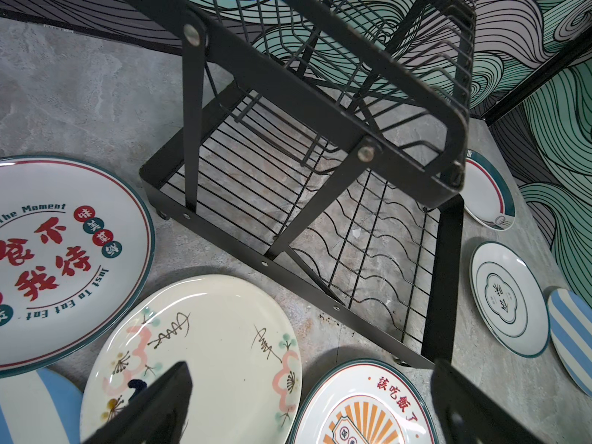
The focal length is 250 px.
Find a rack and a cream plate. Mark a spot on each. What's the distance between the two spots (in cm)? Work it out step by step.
Rack: pixel (366, 227), depth ≈ 41.8 cm
Cream plate: pixel (211, 322), depth ≈ 28.2 cm
Gap across the image ≈ 22.9 cm
Depth gap = 41.8 - 28.2 = 13.6 cm
Straight-line distance = √(gap across the image² + depth gap²) = √(22.9² + 13.6²) = 26.6 cm
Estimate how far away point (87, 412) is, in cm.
21.2
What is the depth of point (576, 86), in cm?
61.7
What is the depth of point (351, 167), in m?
0.136
